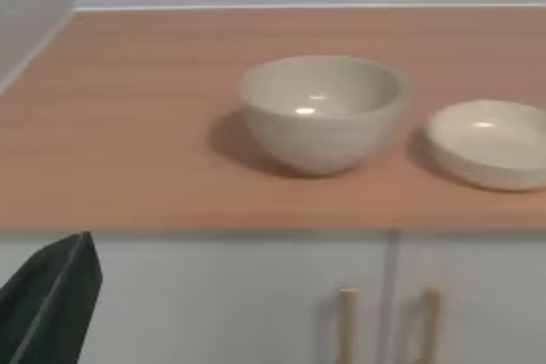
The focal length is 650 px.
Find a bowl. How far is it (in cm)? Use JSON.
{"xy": [325, 101], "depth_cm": 61.2}
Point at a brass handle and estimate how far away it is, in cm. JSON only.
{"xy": [432, 291], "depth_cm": 58.2}
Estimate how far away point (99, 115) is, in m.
0.659
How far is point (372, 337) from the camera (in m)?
0.624
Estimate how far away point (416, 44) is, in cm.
84.0
